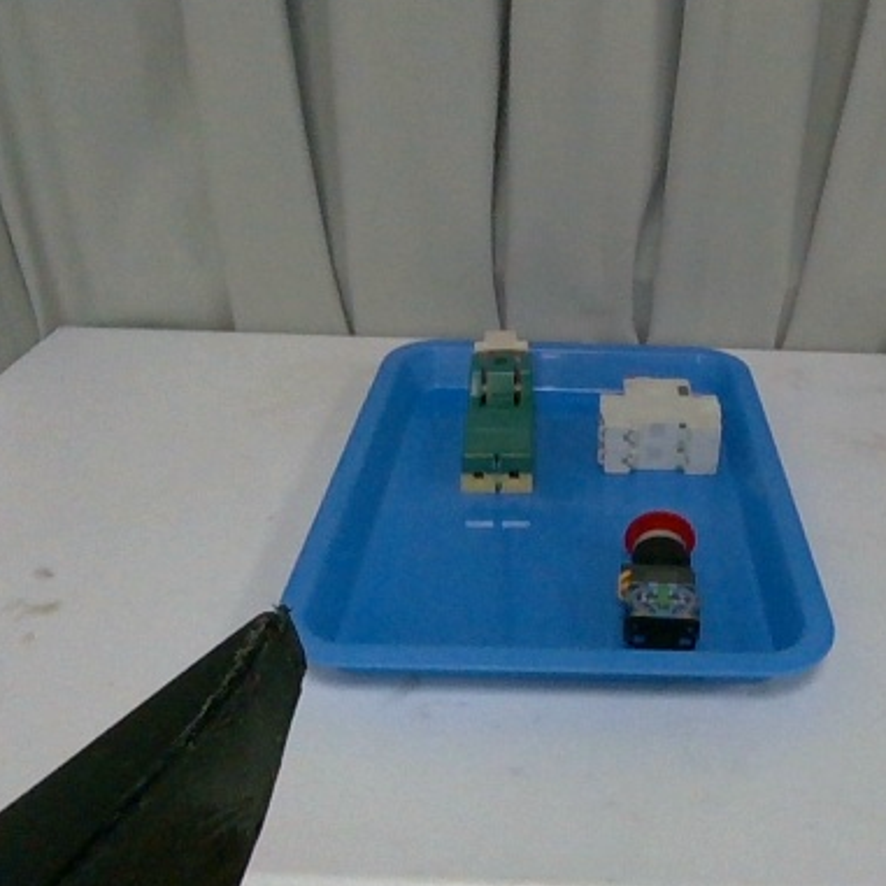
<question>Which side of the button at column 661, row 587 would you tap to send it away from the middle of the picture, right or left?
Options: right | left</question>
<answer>left</answer>
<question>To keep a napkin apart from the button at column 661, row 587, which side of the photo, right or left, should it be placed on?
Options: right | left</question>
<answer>left</answer>
